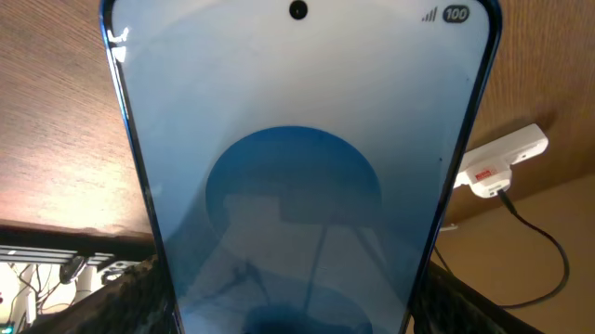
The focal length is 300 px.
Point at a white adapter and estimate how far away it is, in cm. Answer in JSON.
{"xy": [484, 170], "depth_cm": 39.1}
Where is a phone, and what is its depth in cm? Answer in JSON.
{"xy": [300, 100], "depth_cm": 6.2}
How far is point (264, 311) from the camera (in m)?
0.089
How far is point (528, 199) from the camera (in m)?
0.703
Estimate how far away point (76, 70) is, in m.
0.192
